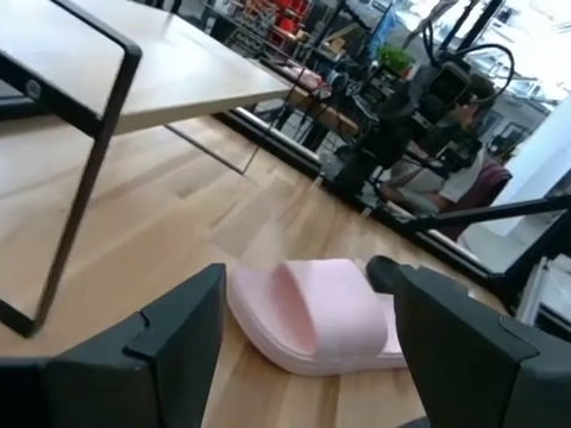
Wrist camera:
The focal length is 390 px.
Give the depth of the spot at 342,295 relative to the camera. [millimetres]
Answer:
Approx. 332 millimetres.
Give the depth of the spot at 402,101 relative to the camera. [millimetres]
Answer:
Approx. 622 millimetres.
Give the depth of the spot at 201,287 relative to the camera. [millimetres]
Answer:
Approx. 89 millimetres.
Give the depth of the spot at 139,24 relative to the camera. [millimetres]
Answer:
Approx. 369 millimetres.
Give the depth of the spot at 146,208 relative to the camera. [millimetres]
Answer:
Approx. 394 millimetres.
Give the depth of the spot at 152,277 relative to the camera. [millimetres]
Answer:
Approx. 319 millimetres.
